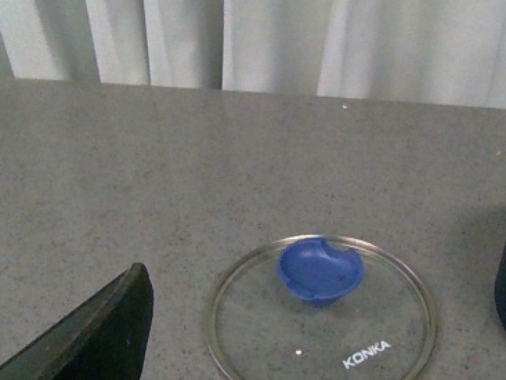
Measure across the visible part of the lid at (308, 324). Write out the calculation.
Actual size ≈ 16.5 cm
Edge pixels: (209, 320), (436, 330)
Apparent size = √((436 − 209)² + (330 − 320)²) = 227 px
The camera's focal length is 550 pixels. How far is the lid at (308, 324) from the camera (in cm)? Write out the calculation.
Distance from the camera = focal length × actual size ÷ apparent size = 550 × 16.5 ÷ 227 = 40.0 cm
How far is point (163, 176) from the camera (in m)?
0.57
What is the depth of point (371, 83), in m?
0.74
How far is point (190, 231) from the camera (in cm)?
49.5
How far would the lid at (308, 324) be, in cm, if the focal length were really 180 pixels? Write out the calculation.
Distance from the camera = focal length × actual size ÷ apparent size = 180 × 16.5 ÷ 227 = 13.1 cm
